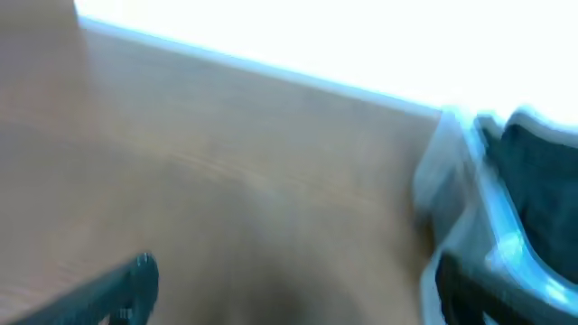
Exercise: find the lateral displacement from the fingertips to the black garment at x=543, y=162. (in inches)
Right: 7.8 inches
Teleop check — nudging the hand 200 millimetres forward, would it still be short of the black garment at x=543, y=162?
Nope
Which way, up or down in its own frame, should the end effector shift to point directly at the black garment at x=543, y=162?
Down
